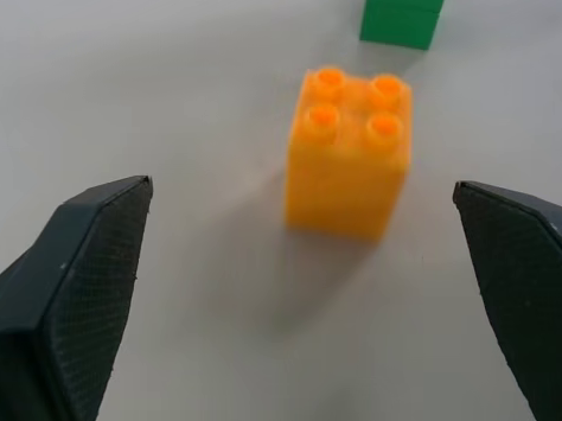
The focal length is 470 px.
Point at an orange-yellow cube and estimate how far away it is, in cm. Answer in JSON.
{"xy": [349, 152], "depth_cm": 13.1}
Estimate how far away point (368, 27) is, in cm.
22.5
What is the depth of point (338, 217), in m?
0.149
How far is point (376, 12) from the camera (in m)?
0.219
